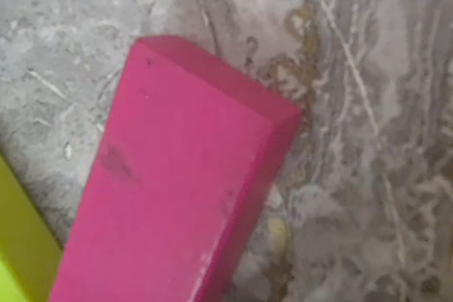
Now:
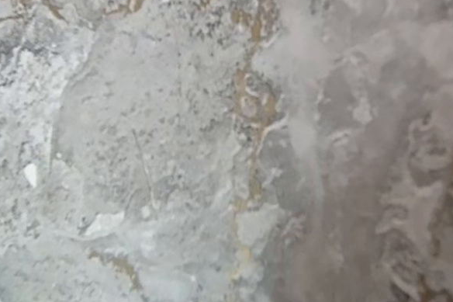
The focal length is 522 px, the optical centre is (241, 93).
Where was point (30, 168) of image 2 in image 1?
out of view
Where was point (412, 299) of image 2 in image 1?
out of view
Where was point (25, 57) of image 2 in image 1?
out of view
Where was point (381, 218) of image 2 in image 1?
out of view
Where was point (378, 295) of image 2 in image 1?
out of view
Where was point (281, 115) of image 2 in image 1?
out of view
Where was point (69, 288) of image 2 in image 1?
out of view
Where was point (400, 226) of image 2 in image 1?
out of view
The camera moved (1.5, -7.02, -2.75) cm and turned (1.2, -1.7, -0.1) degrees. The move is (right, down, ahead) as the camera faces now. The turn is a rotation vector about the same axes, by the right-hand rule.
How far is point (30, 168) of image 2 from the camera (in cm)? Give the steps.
In image 1: out of view, so can't triangulate
Estimated depth ≈ 14.3 cm
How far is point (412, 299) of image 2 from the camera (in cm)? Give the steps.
In image 1: out of view, so can't triangulate
Estimated depth ≈ 9.7 cm
